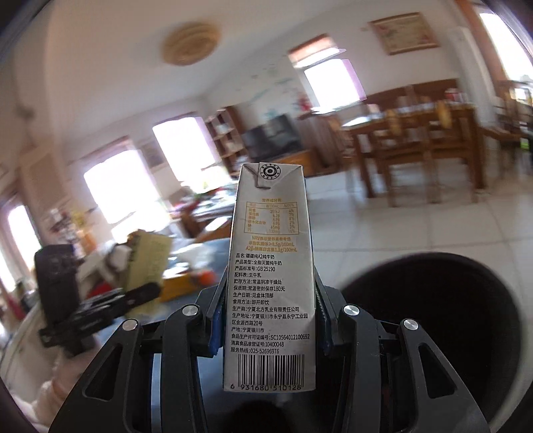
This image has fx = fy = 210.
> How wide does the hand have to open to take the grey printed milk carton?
It's about 4.3 centimeters across.
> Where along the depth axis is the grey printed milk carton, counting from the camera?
9.7 centimeters from the camera.
